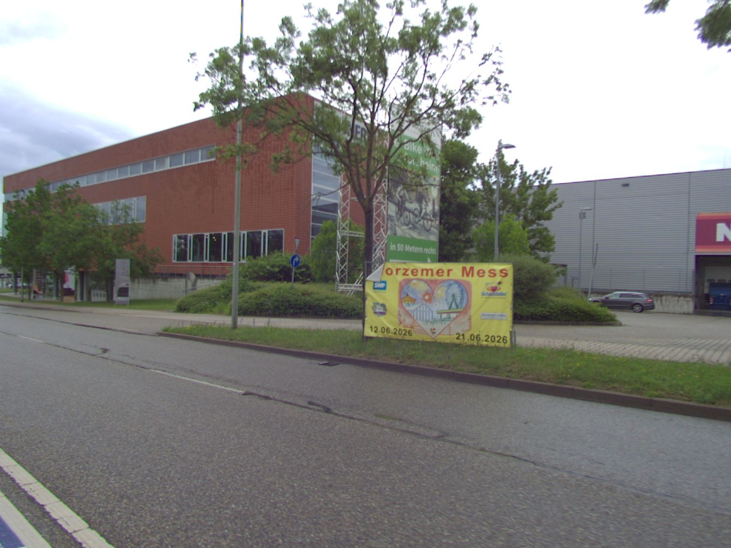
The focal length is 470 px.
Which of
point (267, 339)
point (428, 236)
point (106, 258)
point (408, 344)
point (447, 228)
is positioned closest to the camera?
point (408, 344)

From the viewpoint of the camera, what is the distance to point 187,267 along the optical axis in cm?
4312

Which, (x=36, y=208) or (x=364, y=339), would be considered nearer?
(x=364, y=339)

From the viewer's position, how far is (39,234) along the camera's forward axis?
3916 centimetres

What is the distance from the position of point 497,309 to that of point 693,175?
1766 inches

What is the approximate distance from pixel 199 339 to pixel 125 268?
21784 mm

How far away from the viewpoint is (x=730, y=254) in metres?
42.6

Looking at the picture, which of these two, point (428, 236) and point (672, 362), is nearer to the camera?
point (672, 362)

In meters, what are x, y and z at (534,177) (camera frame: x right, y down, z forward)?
(11.48, -6.40, 32.59)

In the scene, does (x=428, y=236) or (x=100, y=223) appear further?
(x=100, y=223)

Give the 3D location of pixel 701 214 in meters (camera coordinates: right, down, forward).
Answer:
(30.60, -5.23, 43.90)

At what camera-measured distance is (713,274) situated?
47879 millimetres

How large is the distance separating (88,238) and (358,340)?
114ft

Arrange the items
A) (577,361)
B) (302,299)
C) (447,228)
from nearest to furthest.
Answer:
(577,361) < (302,299) < (447,228)

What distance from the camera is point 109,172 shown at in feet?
171

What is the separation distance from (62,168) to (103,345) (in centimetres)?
5778

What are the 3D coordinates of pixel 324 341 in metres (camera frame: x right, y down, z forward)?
(-1.01, 1.62, 11.66)

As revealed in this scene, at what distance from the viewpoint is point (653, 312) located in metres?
40.7

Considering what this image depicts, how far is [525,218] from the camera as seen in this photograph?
30344mm

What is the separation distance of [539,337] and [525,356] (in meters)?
4.04

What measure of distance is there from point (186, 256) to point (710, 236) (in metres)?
47.6

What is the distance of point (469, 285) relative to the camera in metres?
10.3

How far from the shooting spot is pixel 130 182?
162 feet
